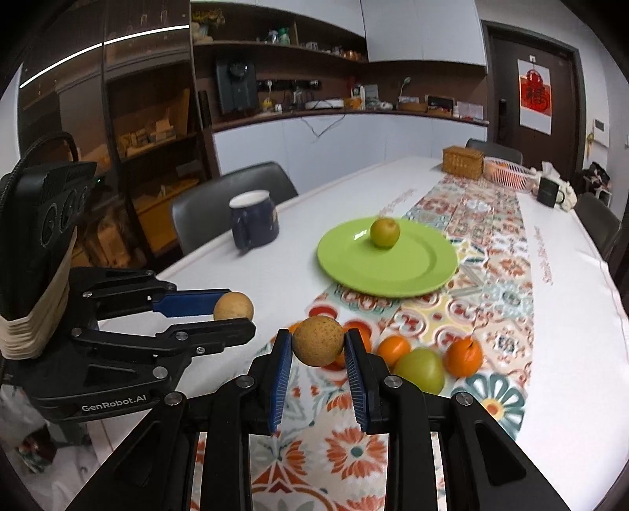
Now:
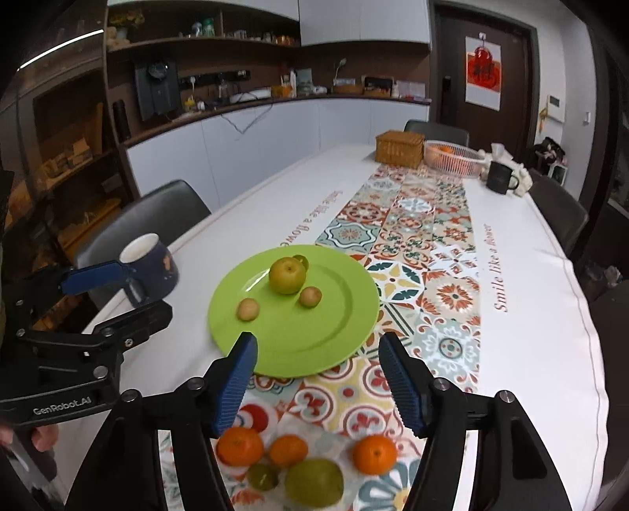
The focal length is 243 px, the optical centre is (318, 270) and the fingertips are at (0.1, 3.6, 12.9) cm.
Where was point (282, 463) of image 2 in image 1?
[390, 359]
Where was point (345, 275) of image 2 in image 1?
[428, 240]
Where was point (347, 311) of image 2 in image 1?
[432, 263]
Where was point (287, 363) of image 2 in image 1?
[390, 287]
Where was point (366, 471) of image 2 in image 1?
[457, 373]
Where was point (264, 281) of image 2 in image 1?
[364, 237]
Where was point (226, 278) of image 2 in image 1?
[329, 232]
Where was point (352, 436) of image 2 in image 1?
[442, 348]
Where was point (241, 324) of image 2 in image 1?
[348, 262]
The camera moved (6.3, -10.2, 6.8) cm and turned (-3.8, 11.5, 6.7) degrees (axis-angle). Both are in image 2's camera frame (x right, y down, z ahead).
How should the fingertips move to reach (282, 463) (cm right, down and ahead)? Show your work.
In image 1: (390, 359)
Lens distortion: too large to triangulate
Depth by eye: about 15.6 cm
Right of the camera: about -3.0 cm
Down from the camera: about 16.3 cm
From the fingertips = (right, down, depth) - fingertips = (-3.0, 16.3, 15.6) - (0.1, 3.6, 12.9) = (-3.1, 12.7, 2.7) cm
Between the fingers? no
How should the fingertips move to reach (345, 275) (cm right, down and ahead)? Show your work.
In image 1: (428, 240)
Lens distortion: too large to triangulate
Depth by eye: about 33.6 cm
Right of the camera = (x - centre x) * depth / focal length = (345 - 318) * 33.6 / 243 = 3.7 cm
Down from the camera = (y - centre y) * depth / focal length = (275 - 270) * 33.6 / 243 = 0.7 cm
From the fingertips = (right, down, depth) - fingertips = (3.7, 0.7, 33.6) - (0.1, 3.6, 12.9) = (3.6, -2.9, 20.7) cm
Between the fingers? no
